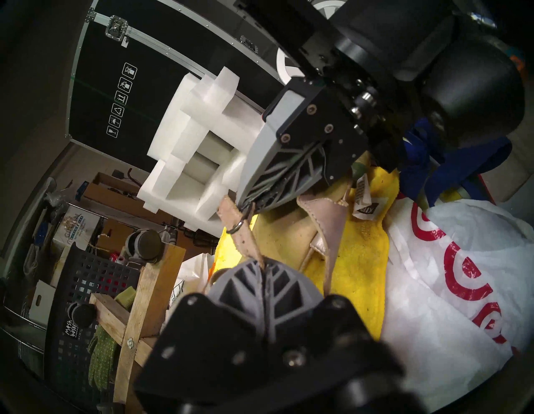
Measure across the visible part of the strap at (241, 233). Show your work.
True size ≈ 1.4 cm
Opposite edges: (232, 239), (250, 228)
Size in the image = √((250 − 232)² + (239 − 228)²) = 21 px
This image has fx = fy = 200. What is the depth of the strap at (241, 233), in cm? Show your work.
Distance from the camera = focal length × true size / size in the image = 200 × 1.4 / 21 = 13.3 cm
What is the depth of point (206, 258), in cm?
45.2
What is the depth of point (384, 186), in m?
0.176
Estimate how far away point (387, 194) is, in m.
0.172
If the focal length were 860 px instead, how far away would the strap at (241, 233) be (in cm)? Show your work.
Distance from the camera = focal length × true size / size in the image = 860 × 1.4 / 21 = 57.3 cm
